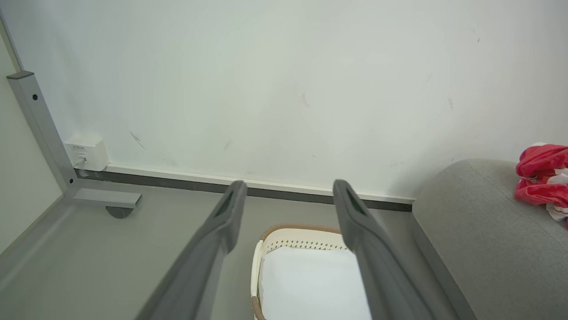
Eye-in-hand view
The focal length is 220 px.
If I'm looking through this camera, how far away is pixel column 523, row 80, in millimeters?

577

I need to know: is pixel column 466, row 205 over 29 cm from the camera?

Yes.

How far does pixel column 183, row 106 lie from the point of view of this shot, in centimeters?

59.2

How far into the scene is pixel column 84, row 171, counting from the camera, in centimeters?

67.0

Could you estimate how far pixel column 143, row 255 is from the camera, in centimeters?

54.1

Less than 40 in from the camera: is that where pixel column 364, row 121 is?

Yes.

